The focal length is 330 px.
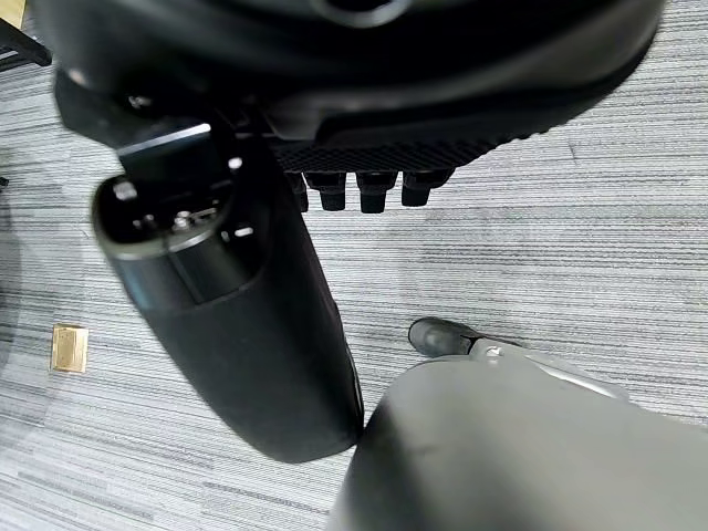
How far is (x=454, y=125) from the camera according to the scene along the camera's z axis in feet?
0.205

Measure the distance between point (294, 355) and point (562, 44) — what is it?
2.71 inches

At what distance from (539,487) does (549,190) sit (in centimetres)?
60.4

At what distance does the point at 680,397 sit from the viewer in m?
0.511

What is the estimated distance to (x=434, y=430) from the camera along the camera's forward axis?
0.317 ft

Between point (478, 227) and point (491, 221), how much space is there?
24 millimetres

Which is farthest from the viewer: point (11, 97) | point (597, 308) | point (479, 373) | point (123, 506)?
point (11, 97)

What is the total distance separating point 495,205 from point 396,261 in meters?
0.202

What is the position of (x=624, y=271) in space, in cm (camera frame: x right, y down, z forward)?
(44.2, -0.4, 54.0)

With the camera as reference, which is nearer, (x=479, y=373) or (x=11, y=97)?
(x=479, y=373)

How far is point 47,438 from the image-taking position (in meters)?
0.837

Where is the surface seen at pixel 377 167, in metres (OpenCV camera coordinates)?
(0.006, -0.027, 0.083)

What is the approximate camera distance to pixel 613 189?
21.75 inches

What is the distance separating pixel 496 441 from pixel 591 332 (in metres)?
0.593

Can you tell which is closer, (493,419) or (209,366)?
(209,366)

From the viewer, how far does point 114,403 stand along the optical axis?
0.786 meters

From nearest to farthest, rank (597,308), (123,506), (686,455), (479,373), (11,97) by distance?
(686,455) → (479,373) → (597,308) → (123,506) → (11,97)

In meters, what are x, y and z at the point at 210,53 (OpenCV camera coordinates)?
(-0.020, -0.032, 0.048)

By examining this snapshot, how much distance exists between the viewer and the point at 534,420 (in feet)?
0.272

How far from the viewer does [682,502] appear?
3.39 inches

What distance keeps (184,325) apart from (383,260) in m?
0.597

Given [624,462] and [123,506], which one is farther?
[123,506]

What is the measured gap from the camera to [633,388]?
53.0 cm
